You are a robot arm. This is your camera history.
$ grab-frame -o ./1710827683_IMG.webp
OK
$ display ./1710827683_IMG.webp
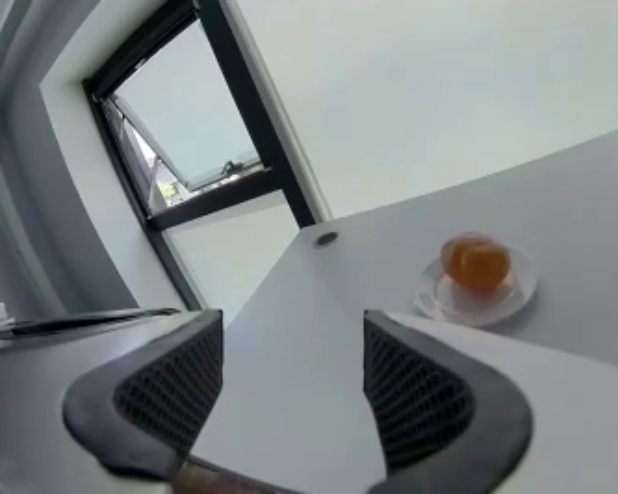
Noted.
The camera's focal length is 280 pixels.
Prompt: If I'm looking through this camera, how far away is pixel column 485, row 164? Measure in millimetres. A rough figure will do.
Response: Roughly 882 mm from the viewpoint.

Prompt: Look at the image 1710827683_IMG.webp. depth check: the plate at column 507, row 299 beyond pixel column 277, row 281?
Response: no

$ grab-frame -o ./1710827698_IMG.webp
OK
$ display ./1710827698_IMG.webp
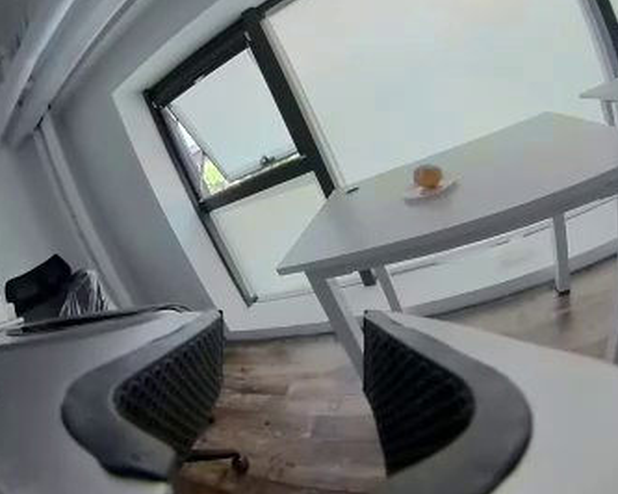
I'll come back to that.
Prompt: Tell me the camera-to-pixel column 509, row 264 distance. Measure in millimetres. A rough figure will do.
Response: 1265 mm from the camera.

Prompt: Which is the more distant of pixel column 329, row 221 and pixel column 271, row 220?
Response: Pixel column 271, row 220 is farther.

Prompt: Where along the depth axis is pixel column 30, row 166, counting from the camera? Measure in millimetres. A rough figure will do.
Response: 1474 mm.

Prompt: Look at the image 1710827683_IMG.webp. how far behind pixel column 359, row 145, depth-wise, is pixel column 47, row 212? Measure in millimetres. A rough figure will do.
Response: Close to 310 mm.

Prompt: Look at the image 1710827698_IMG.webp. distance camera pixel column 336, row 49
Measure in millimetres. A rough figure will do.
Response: Roughly 1163 mm.

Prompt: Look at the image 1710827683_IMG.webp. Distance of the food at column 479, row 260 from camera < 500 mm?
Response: yes

